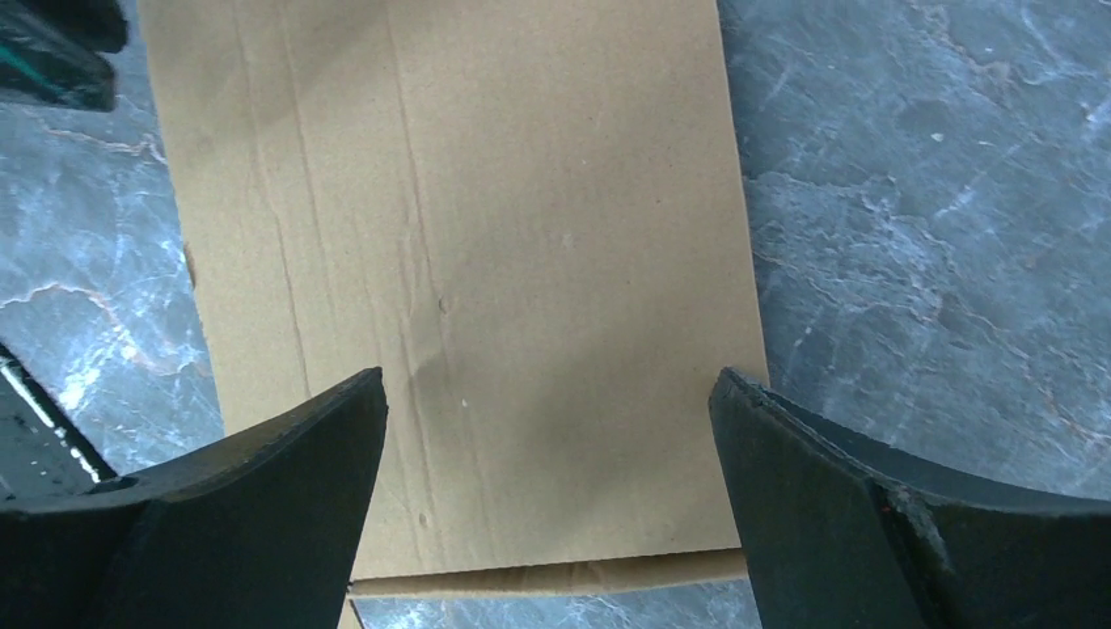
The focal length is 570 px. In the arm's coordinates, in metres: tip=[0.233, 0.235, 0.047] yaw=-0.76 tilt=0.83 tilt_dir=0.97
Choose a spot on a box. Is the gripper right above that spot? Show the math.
Box: pixel (456, 171)
Going straight down, the gripper lands at: (552, 374)
Error right in the image ≈ -0.027 m
Error up in the image ≈ 0.056 m
Image right, in the arm's axes = (cos(yaw), sin(yaw)) = (cos(-0.76), sin(-0.76)) = (0.725, -0.689)
Image up, in the arm's axes = (-sin(yaw), cos(yaw)) = (0.689, 0.725)
Move = error right × image right + error up × image up = -0.027 × (0.725, -0.689) + 0.056 × (0.689, 0.725) = (0.019, 0.059) m
New position = tip + move = (0.233, 0.235) + (0.019, 0.059) = (0.252, 0.294) m
Distance to move = √(0.019² + 0.059²) = 0.062 m
Lined up (within 0.02 m)? 0.062 ≥ 0.02, so no
